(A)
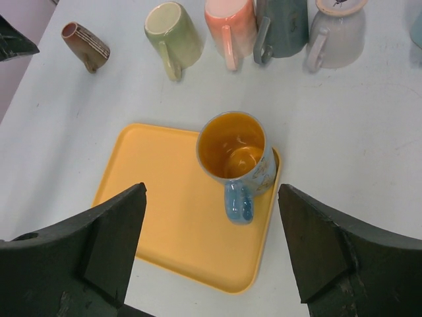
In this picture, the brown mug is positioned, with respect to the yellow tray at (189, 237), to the left.
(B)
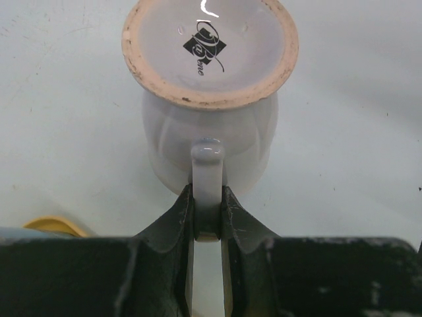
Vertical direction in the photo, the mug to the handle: down.
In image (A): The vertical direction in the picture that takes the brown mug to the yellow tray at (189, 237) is down.
